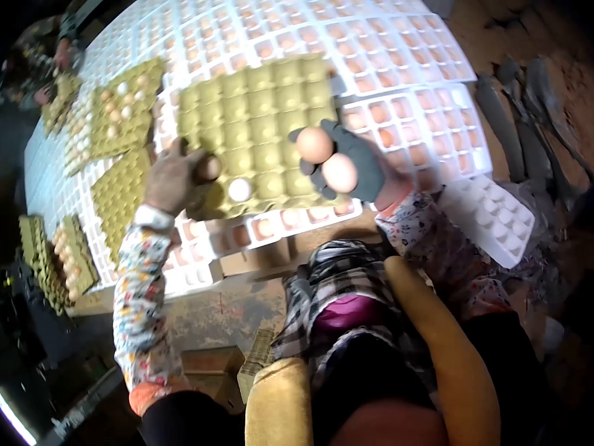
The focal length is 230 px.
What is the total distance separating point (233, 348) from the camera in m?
1.433

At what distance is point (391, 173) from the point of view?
0.247m

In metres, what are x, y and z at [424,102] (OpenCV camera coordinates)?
(0.301, -0.287, 0.422)

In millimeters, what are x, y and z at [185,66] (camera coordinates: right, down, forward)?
(-303, -425, 454)

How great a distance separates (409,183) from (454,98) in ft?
1.267

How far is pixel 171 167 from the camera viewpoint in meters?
0.290

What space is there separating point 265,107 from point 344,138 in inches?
8.13

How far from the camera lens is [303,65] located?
326 millimetres

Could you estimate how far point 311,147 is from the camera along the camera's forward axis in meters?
0.236

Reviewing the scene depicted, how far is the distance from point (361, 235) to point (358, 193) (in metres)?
0.427

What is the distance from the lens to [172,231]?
1.706 ft

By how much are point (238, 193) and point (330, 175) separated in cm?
16.6

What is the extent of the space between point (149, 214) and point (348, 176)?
0.259 meters

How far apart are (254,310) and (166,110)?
4.250 feet

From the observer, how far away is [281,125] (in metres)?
0.357

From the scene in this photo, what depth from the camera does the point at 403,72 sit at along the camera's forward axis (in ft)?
1.366

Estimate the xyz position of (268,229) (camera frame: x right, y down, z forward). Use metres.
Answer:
(-0.064, 0.014, 0.513)

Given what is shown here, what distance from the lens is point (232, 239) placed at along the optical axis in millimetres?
522
